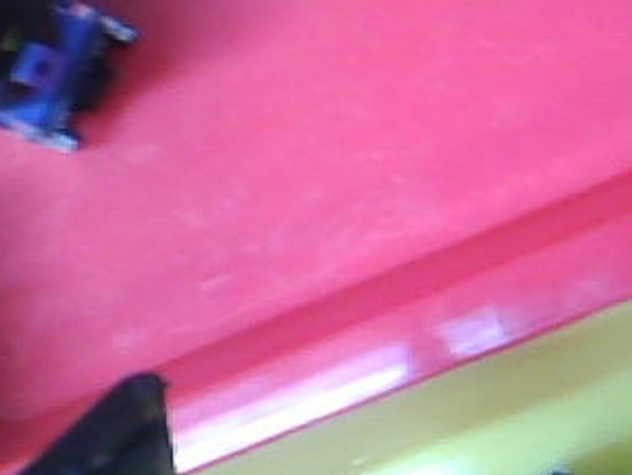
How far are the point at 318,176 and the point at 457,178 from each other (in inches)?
1.15

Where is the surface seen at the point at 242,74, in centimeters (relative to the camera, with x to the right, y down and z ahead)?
(-1.6, -3.5, 23.2)

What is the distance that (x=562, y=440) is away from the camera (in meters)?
0.208

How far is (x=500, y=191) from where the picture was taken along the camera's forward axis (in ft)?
0.699

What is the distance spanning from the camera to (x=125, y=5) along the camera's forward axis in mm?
242

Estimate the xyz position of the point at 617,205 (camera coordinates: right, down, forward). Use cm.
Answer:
(5.2, -0.5, 18.6)

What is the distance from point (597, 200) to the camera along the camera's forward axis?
0.195 meters

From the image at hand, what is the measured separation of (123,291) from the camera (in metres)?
0.236

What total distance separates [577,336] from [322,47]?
80mm

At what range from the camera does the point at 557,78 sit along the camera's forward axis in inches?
8.32

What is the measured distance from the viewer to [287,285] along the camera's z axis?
225 mm

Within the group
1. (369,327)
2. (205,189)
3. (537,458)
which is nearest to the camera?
(369,327)

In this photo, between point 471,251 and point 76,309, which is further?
point 76,309

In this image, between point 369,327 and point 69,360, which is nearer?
point 369,327

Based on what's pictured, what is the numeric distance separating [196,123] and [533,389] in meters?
0.090

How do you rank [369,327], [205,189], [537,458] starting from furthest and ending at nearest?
[205,189], [537,458], [369,327]

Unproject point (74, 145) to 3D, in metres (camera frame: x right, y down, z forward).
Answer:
(-0.051, -0.020, 0.239)

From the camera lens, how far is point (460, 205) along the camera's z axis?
215mm

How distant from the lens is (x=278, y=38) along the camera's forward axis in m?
0.230

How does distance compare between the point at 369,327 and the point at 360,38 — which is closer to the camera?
the point at 369,327

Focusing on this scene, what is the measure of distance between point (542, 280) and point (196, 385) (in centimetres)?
6.6

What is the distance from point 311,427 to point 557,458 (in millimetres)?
50

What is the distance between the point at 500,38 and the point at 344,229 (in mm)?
50
